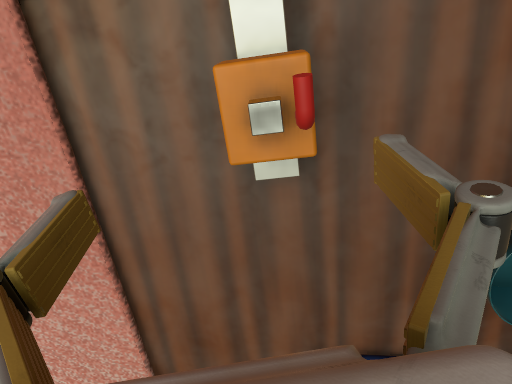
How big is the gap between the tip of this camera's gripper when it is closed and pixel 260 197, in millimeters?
140

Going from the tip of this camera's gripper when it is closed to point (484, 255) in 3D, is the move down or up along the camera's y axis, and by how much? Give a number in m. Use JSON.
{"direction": "down", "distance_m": 0.020}

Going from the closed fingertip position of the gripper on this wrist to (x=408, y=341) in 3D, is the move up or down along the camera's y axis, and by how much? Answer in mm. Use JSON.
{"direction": "down", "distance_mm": 35}

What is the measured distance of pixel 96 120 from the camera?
29.1 centimetres

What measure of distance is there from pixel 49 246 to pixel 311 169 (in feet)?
0.684

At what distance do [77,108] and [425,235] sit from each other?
276mm

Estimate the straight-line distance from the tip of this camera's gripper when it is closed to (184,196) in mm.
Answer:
153

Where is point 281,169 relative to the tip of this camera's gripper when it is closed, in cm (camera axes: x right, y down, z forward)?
(3.2, -1.5, 10.4)

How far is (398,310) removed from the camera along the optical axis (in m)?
0.355

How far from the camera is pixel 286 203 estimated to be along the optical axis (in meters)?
0.312

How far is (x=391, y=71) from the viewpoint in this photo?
262 mm

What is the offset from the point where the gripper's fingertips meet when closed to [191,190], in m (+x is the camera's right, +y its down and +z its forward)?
(-0.045, 0.002, 0.141)

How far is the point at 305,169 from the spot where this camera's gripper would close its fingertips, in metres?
0.138

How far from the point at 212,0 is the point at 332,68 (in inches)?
3.92

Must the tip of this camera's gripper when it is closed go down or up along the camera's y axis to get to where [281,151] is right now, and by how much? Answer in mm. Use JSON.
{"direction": "up", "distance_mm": 24}

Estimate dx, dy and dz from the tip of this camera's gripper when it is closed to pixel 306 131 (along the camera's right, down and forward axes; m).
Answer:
(0.045, -0.036, 0.054)

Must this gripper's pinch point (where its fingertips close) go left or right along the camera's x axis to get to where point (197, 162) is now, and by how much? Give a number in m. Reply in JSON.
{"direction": "left", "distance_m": 0.038}

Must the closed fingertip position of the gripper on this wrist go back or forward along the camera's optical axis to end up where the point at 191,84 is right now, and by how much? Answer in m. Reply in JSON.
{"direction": "forward", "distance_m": 0.102}

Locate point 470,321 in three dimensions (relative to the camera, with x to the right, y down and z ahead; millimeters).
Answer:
(48, 29, 79)

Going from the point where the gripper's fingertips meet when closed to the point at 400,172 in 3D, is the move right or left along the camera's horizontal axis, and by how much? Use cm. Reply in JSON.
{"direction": "right", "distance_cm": 7.0}
